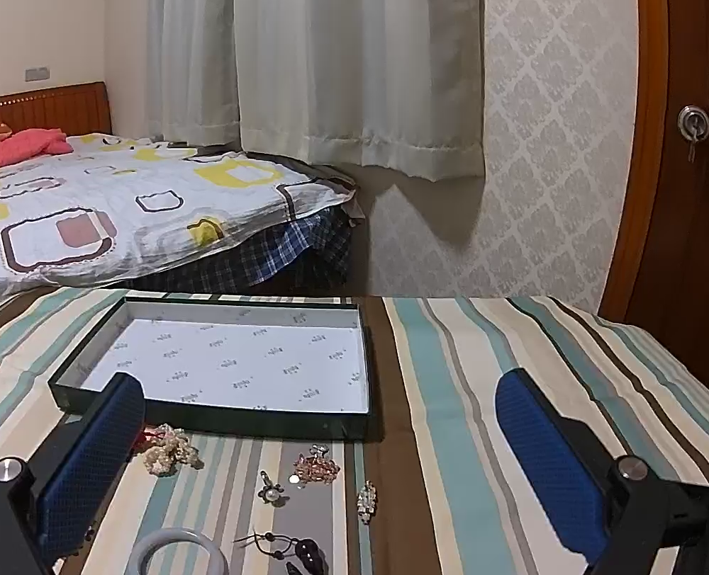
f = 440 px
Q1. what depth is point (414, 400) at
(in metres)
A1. 0.444 metres

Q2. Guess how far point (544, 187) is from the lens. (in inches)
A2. 34.2 inches

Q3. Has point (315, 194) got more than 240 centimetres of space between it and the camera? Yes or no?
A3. no

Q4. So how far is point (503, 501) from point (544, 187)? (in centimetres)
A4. 73.4 centimetres

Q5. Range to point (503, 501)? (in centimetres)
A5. 32.1 centimetres

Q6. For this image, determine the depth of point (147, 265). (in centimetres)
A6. 82.6 centimetres

